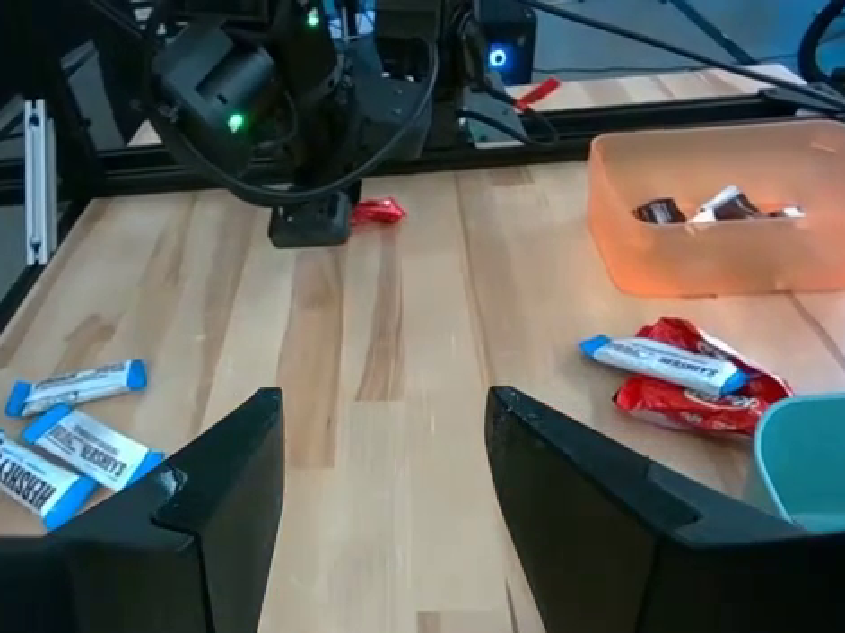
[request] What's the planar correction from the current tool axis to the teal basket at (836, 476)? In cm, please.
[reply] right: 21.6 cm; down: 10.6 cm
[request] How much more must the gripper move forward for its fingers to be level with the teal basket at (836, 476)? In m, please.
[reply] ~0.128 m
